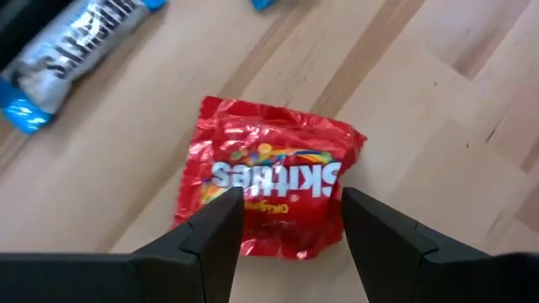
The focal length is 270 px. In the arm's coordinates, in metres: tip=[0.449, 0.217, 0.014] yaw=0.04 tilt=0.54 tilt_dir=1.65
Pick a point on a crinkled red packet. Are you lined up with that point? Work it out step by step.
Crinkled red packet: pixel (280, 151)
Where the gripper would land: (296, 201)
Gap right in the image ≈ -0.006 m
Gap up in the image ≈ 0.019 m
Image right, in the arm's axes = (cos(yaw), sin(yaw)) = (cos(0.04), sin(0.04)) = (0.999, 0.040)
Image up, in the arm's axes = (-sin(yaw), cos(yaw)) = (-0.040, 0.999)
Move = gap right × image right + gap up × image up = -0.006 × (0.999, 0.040) + 0.019 × (-0.040, 0.999) = (-0.007, 0.019) m
Goal = tip + move = (0.449, 0.217) + (-0.007, 0.019) = (0.442, 0.236) m
Distance to move = √((-0.007)² + 0.019²) = 0.02025 m
Lined up (within 0.02 m)? 0.02025 ≥ 0.02, so no
